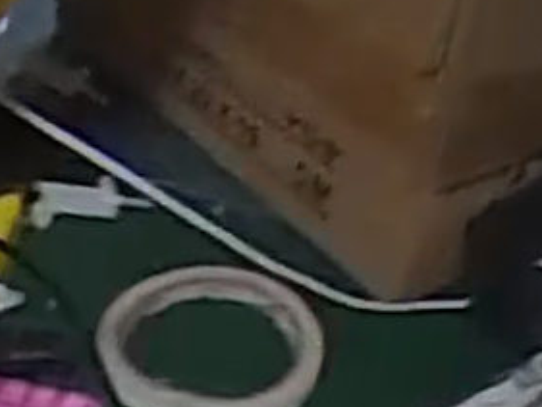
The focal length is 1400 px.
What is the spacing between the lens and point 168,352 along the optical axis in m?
0.65

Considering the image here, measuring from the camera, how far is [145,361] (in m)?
0.64

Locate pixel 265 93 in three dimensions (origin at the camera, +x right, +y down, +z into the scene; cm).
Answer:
(-0.3, -5.2, 66.6)

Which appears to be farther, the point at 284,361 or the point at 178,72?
the point at 178,72

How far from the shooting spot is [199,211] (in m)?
0.68

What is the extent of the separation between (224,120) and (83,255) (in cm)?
10.0

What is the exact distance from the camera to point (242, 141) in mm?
691

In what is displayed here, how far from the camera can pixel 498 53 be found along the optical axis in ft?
1.87

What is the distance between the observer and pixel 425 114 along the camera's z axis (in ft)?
1.98

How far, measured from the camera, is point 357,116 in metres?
0.66

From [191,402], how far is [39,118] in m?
0.17

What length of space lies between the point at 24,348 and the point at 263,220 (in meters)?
0.14

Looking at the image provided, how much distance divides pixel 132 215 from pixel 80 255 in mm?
47

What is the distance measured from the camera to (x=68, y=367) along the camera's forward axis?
0.62 m

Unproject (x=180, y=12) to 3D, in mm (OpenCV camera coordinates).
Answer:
(-52, -110, 810)

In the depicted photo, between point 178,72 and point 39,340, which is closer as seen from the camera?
point 39,340

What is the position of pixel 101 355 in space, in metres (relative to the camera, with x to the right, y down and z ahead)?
(-0.075, 0.068, 0.619)

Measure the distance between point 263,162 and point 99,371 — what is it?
5.30 inches

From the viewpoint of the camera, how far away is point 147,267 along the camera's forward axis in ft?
2.15

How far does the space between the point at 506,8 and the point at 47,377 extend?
24.8cm
